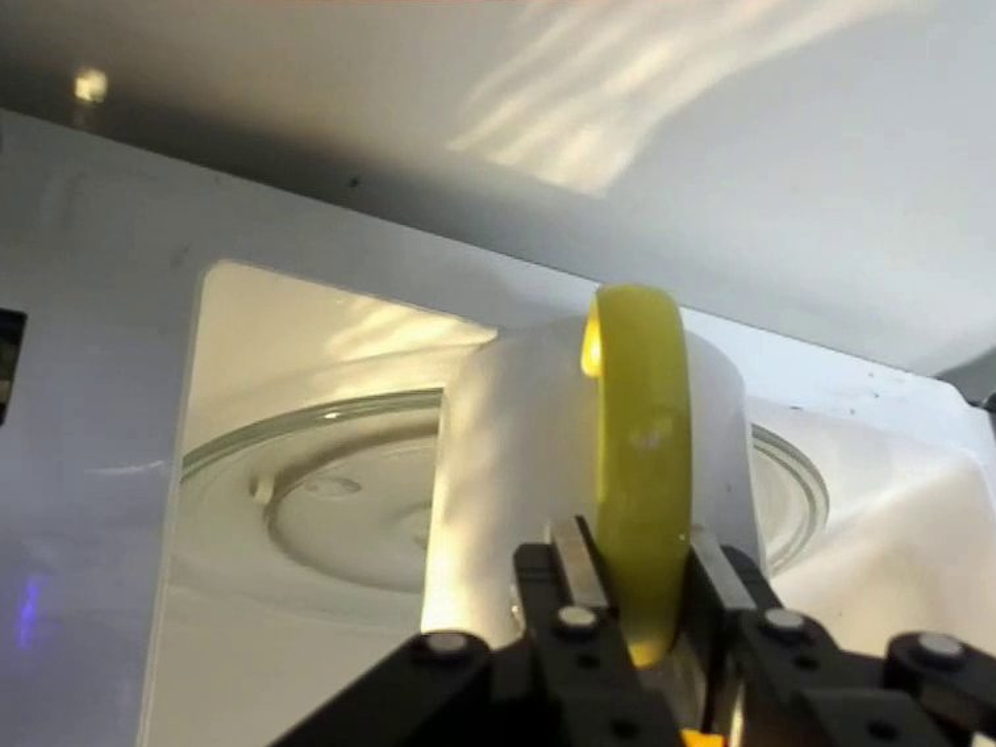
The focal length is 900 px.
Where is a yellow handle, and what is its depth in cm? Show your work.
Pixel: (645, 451)
Edges: (631, 284), (652, 666)
Span in pixels = sqrt((652 - 631)^2 + (666 - 284)^2) = 383 px
Physical span ≈ 7.3 cm
Depth = focal length * physical span / span in pixels = 900 * 7.3 / 383 = 17.2 cm
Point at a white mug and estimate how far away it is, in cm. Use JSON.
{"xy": [516, 484], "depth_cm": 18.2}
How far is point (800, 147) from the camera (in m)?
0.25
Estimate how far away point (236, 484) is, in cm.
32.5
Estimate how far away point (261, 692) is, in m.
0.45
